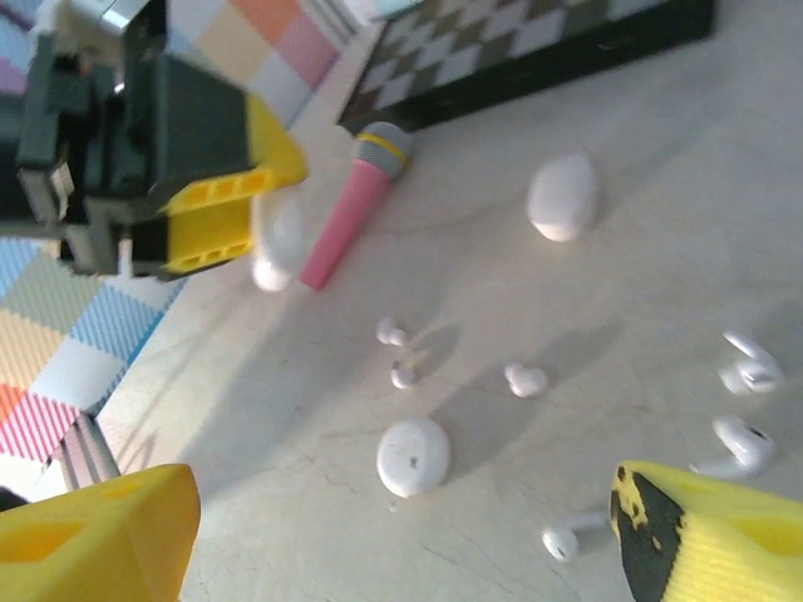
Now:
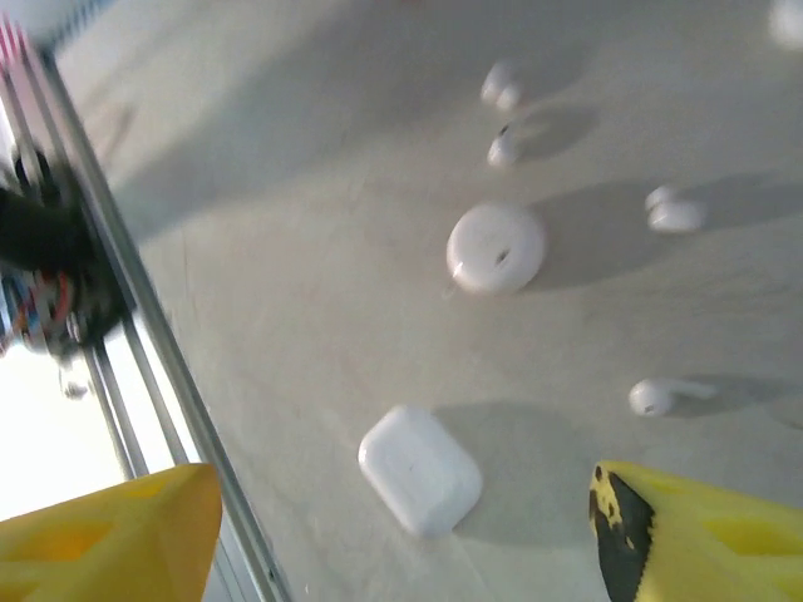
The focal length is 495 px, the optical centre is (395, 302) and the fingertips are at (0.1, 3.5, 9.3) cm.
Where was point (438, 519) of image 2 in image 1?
out of view
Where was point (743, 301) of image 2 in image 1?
[599, 429]
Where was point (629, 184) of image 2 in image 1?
[492, 371]
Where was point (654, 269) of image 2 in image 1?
[530, 427]
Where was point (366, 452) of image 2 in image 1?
out of view
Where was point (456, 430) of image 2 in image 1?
out of view
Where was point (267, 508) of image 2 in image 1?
out of view
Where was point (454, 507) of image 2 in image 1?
out of view
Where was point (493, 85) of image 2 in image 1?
[382, 335]
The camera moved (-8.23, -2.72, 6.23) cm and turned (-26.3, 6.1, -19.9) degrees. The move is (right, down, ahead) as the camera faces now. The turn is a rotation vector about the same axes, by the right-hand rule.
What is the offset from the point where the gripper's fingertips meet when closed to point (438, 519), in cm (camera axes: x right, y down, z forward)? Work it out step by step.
Same point in image 1: out of view, so can't triangulate
Estimated depth ≈ 22.8 cm
Right of the camera = (x − centre x) × depth ÷ focal length = (438 − 395) × 22.8 ÷ 495 = 2.0 cm
Down from the camera = (y − centre y) × depth ÷ focal length = (519 − 302) × 22.8 ÷ 495 = 10.0 cm
Offset = (right, down, depth) − fingertips = (2.0, 10.0, 22.8) − (0.1, 3.5, 9.3) = (1.9, 6.5, 13.5) cm
Between the fingers? no
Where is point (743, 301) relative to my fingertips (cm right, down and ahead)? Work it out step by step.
Same point in image 1: (599, 429)
Lens distortion: small
With the camera's turn undone = (599, 429) rotated by (26.3, -6.1, 19.9) degrees = (521, 251)
Shift in x = 521 − 743 = -222 px
Pixels from centre = 521 − 395 = 126 px
Depth = (focal length × move right − pixels from centre × move ahead) ÷ shift = (495 × (-8.23) − 126 × 6.23) ÷ (-222) = (-4073.85 − 784.98) ÷ (-222) = -4858.83 ÷ (-222) = 21.9 cm
Right of the camera ≈ 15.6 cm
Down from the camera ≈ 0.0 cm
Offset = (right, down, depth) − fingertips = (15.6, 0.0, 21.9) − (0.1, 3.5, 9.3) = (15.5, -3.5, 12.6) cm
Between the fingers? no
